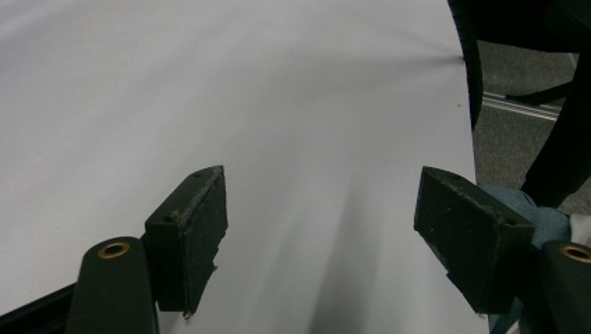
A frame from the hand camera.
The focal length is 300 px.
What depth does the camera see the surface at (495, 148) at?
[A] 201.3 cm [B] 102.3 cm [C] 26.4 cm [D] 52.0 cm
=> B
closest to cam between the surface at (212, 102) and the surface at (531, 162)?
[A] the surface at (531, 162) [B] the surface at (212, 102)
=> B
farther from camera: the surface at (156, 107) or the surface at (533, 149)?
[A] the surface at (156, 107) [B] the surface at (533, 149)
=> B
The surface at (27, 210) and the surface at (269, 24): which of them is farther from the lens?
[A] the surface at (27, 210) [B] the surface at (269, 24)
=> B
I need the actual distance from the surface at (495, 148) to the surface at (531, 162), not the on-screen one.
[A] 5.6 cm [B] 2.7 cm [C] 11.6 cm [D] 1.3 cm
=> C
